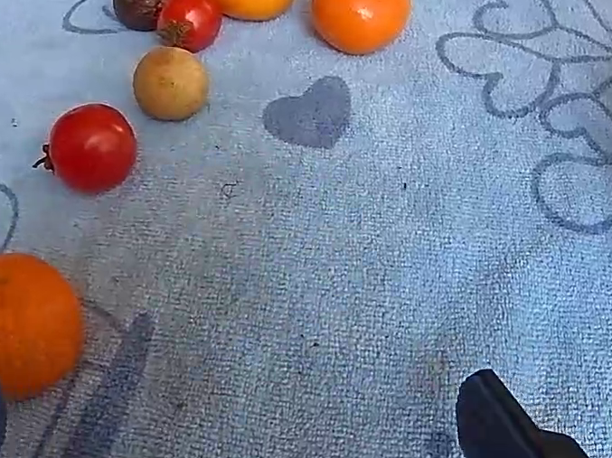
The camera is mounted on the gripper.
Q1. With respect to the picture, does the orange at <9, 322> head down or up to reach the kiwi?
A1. Up.

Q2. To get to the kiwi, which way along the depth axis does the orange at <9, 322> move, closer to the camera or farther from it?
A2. Farther.

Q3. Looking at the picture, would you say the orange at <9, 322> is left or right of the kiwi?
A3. Left.

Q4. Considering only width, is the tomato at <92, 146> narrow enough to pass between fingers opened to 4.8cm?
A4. Yes.

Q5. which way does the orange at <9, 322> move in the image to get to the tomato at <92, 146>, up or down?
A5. Up.

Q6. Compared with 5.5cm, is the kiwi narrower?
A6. Yes.

